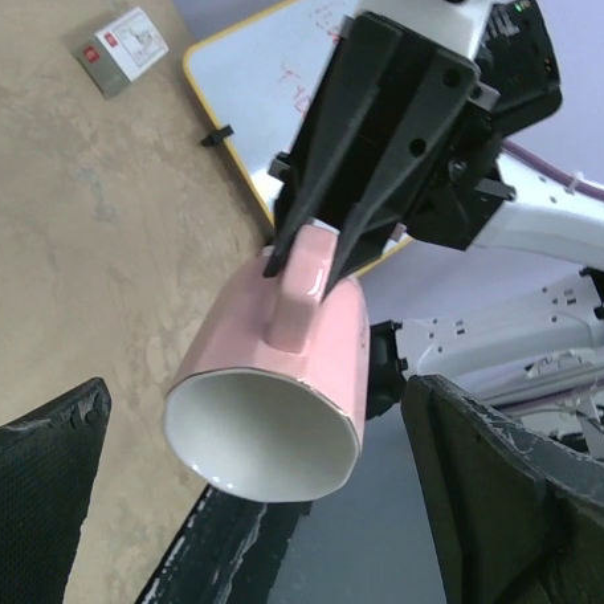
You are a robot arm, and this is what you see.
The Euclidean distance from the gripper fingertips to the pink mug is 8.5 cm.
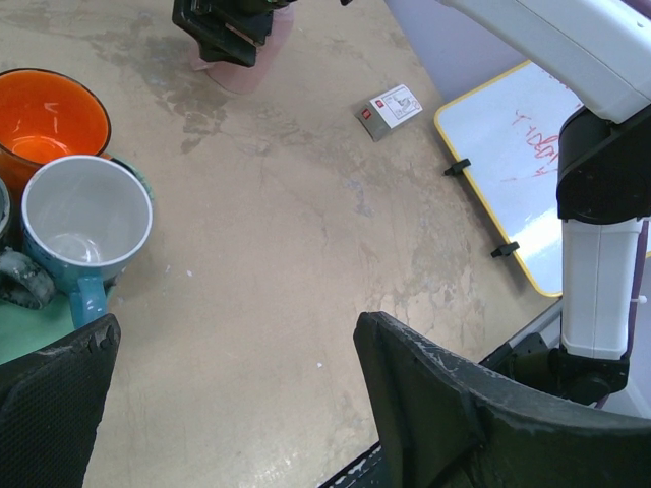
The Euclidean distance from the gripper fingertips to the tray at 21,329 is 25.9 cm.
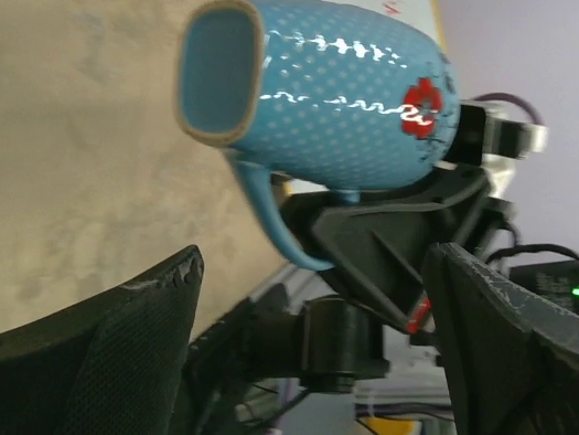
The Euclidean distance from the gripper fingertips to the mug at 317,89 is 5.7 cm.
